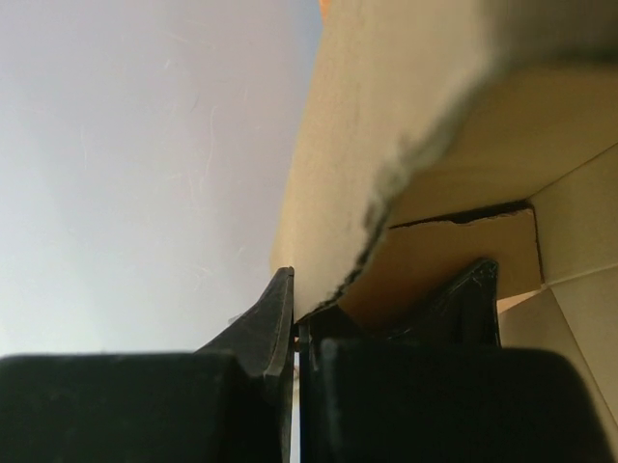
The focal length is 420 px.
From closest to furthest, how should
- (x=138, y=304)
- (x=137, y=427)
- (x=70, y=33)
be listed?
(x=137, y=427) → (x=70, y=33) → (x=138, y=304)

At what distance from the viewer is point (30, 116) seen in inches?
20.72

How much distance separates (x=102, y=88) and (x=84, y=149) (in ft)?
0.280

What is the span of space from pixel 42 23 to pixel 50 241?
284 millimetres

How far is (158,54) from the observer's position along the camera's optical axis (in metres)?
0.551

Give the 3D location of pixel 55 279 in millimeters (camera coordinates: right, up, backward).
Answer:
(-358, -67, -571)

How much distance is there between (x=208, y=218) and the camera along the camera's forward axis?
0.608 m

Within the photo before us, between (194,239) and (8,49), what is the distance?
0.338m

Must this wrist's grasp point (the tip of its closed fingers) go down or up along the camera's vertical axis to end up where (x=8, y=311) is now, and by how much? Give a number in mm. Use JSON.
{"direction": "down", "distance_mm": 94}

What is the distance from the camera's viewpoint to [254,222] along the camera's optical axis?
24.66 inches

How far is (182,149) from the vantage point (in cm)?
58.1

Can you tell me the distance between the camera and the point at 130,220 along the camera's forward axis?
1.910 ft

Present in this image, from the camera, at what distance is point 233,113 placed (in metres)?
0.589

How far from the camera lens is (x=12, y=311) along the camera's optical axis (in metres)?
0.564

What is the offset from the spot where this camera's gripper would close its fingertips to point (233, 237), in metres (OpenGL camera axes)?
(-0.104, 0.008, -0.474)

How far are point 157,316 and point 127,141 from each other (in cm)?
26.0

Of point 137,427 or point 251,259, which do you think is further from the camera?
point 251,259

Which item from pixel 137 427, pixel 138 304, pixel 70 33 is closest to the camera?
pixel 137 427

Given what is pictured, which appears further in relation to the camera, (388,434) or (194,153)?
(194,153)

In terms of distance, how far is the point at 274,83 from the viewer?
0.595 metres

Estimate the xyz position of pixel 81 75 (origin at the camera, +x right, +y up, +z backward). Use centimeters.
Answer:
(-30.0, 20.6, -53.3)

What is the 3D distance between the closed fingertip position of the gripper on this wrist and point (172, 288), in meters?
0.510

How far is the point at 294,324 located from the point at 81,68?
57.6 centimetres

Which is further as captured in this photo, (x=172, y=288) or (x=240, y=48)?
(x=172, y=288)

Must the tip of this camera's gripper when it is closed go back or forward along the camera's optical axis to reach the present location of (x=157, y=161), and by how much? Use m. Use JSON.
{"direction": "forward", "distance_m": 0.427}

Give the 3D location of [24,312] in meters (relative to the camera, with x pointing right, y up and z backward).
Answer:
(-0.402, -0.114, -0.569)
